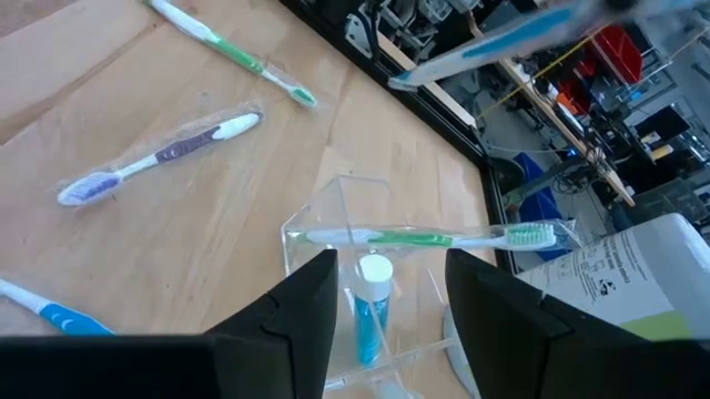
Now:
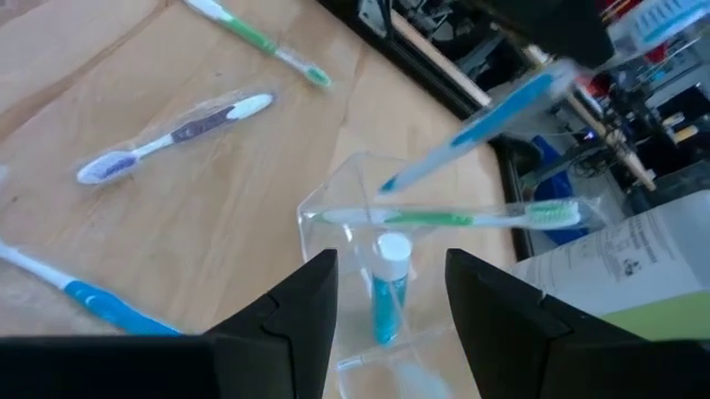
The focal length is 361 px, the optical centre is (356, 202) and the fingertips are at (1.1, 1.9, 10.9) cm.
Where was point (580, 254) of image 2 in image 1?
[559, 273]
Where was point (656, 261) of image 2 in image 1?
[629, 281]
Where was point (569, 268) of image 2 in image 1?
[548, 287]
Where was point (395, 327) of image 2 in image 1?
[377, 348]
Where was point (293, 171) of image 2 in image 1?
[277, 190]
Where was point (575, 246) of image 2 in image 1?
[553, 265]
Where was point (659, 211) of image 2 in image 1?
[632, 232]
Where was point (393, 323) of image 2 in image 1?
[375, 343]
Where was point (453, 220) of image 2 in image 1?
[434, 240]
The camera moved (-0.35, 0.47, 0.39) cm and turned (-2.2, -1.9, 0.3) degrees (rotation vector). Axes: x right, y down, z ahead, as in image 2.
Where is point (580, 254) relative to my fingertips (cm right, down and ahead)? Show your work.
In image 1: (559, 273)
Lens distortion: small
With the camera's turn undone = (559, 273) rotated by (2.2, 1.9, -0.3) degrees = (574, 259)
Disparity in x = 574 - 580 = -6 px, too small to triangulate
Depth by eye ~ 28.0 cm
Right of the camera = (x - centre x) * depth / focal length = (580 - 356) * 28.0 / 361 = 17.4 cm
Down from the camera = (y - centre y) * depth / focal length = (254 - 202) * 28.0 / 361 = 4.0 cm
From the fingertips = (right, down, depth) - fingertips = (17.4, 4.0, 28.0) - (1.1, 1.9, 10.9) = (16.3, 2.1, 17.1) cm
Is that point where the fingertips would close? no
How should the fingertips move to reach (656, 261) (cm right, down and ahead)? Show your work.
In image 1: (629, 281)
Lens distortion: small
With the camera's turn undone = (629, 281) rotated by (2.2, 1.9, -0.3) degrees = (646, 267)
Disparity in x = 646 - 656 = -10 px
Pixels from centre = 646 - 356 = 290 px
Depth = (focal length * move right - pixels from centre * move ahead) / disparity = (361 * (-0.35) - 290 * 0.39) / (-10) = (-126.35 - 113.1) / (-10) = -239.45 / (-10) = 23.9 cm
Right of the camera ~ 20.1 cm
Down from the camera ~ 3.9 cm
From the fingertips = (right, down, depth) - fingertips = (20.1, 3.9, 23.9) - (1.1, 1.9, 10.9) = (19.0, 2.0, 13.0) cm
Is that point where the fingertips would close? no
